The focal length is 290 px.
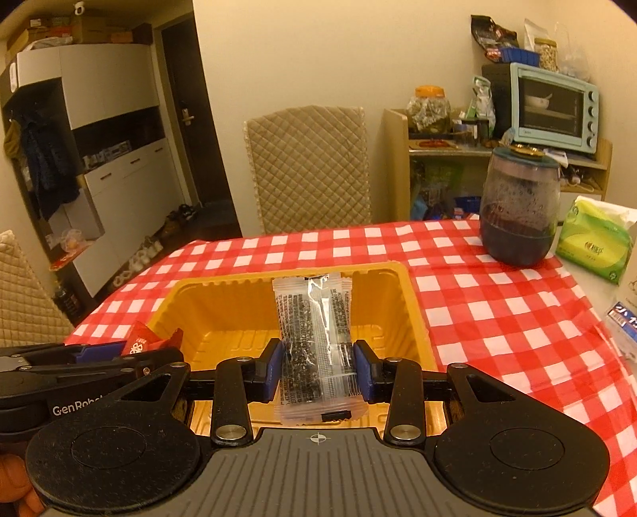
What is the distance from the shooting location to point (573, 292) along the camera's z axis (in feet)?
0.990

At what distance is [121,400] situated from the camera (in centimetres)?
6.1

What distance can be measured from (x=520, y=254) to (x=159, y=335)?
474mm

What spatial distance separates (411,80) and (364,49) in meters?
0.232

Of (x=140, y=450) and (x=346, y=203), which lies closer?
(x=140, y=450)

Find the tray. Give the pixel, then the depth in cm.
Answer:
[414, 310], 25.0 cm

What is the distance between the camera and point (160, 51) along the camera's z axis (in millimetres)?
2076

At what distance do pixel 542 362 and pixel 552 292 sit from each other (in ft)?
0.441

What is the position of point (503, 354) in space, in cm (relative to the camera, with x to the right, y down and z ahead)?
(19.4, 8.3, 26.1)

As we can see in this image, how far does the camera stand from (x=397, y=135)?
34.28 inches

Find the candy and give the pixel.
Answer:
[139,344]

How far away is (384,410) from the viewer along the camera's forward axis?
225mm

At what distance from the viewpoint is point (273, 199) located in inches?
42.86

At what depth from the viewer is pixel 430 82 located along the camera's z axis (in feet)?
3.215

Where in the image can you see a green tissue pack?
(593,247)

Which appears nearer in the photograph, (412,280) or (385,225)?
(412,280)

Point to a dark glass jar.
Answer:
(518, 207)

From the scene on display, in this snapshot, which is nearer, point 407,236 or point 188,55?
point 407,236

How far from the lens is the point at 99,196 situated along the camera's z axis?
1.759 meters

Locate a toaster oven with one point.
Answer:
[553, 107]

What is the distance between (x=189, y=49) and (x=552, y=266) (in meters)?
3.327

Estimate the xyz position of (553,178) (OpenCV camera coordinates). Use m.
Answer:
(0.320, -0.131, 0.294)
